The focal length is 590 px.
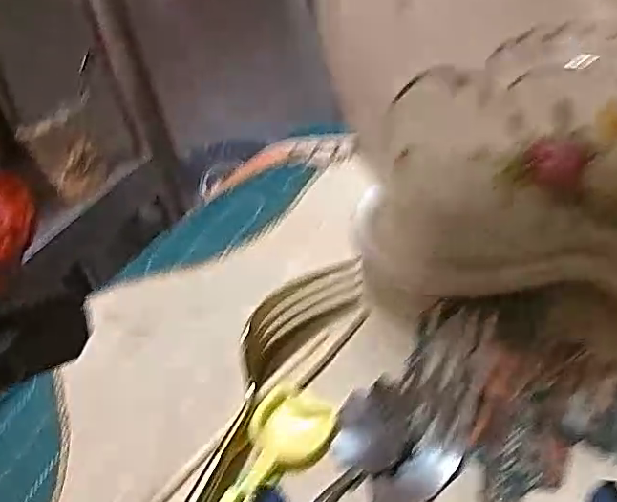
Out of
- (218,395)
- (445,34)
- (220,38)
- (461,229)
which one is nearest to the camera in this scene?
(445,34)

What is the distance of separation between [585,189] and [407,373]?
80mm

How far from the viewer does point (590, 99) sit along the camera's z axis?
132 mm

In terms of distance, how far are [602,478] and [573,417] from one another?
23 mm

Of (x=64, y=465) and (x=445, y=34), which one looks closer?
(x=445, y=34)

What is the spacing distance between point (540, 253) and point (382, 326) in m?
0.061

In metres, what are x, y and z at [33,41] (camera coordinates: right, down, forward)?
(-0.398, -0.305, 0.736)

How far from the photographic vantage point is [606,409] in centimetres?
14.9

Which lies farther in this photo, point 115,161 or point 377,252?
point 115,161

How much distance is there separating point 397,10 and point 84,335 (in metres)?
0.113

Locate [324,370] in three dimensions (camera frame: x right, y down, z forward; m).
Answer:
(0.005, 0.040, 0.195)

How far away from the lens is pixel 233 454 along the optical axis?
0.174m

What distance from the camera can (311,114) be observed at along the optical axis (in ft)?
4.300

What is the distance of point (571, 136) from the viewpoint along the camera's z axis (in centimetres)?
14.0

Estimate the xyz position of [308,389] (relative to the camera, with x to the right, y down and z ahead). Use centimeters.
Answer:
(0.0, 4.5, 19.0)

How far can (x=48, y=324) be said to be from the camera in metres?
0.137

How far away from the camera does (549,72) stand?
0.134 meters

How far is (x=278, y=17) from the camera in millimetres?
1162

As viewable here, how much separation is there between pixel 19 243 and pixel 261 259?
1.016ft

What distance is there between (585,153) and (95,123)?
0.488m

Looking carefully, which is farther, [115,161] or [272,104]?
[272,104]

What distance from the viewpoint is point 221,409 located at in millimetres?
195

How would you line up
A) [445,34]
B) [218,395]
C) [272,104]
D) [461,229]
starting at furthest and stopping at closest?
[272,104] → [218,395] → [461,229] → [445,34]
